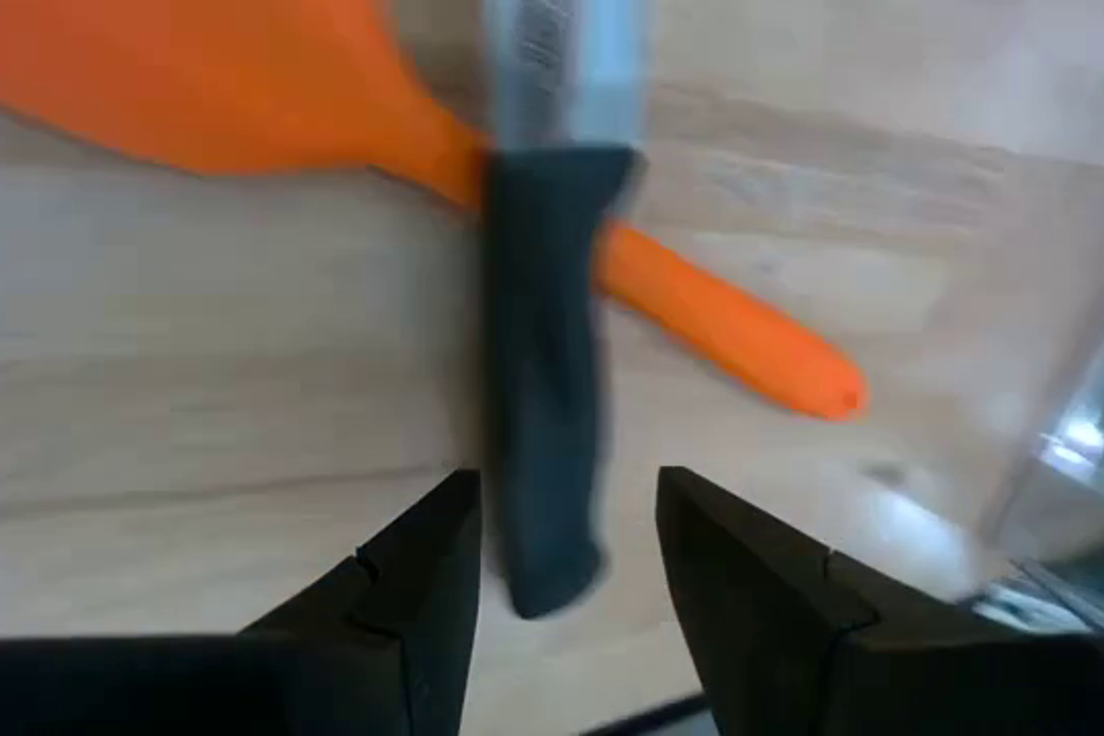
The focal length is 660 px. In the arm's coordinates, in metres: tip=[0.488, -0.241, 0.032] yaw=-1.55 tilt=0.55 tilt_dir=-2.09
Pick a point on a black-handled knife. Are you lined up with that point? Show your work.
Black-handled knife: pixel (540, 409)
Going straight down, the gripper lands at: (523, 441)
Error right in the image ≈ 0.003 m
Error up in the image ≈ 0.006 m
Image right, in the arm's axes = (cos(yaw), sin(yaw)) = (cos(-1.55), sin(-1.55)) = (0.021, -1.000)
Image up, in the arm's axes = (-sin(yaw), cos(yaw)) = (1.000, 0.021)
Move = error right × image right + error up × image up = 0.003 × (0.021, -1.000) + 0.006 × (1.000, 0.021) = (0.006, -0.003) m
New position = tip + move = (0.488, -0.241) + (0.006, -0.003) = (0.494, -0.244) m
Distance to move = √(0.006² + (-0.003)²) = 0.007 m
Lined up (within 0.02 m)? 0.007 < 0.02, so yes
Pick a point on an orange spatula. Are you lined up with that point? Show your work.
Orange spatula: pixel (211, 82)
Going straight down, the gripper lands at: (523, 441)
Error right in the image ≈ -0.038 m
Error up in the image ≈ 0.063 m
Image right, in the arm's axes = (cos(yaw), sin(yaw)) = (cos(-1.55), sin(-1.55)) = (0.021, -1.000)
Image up, in the arm's axes = (-sin(yaw), cos(yaw)) = (1.000, 0.021)
Move = error right × image right + error up × image up = -0.038 × (0.021, -1.000) + 0.063 × (1.000, 0.021) = (0.062, 0.039) m
New position = tip + move = (0.488, -0.241) + (0.062, 0.039) = (0.550, -0.202) m
Distance to move = √(0.062² + 0.039²) = 0.073 m
Lined up (within 0.02 m)? 0.073 ≥ 0.02, so no
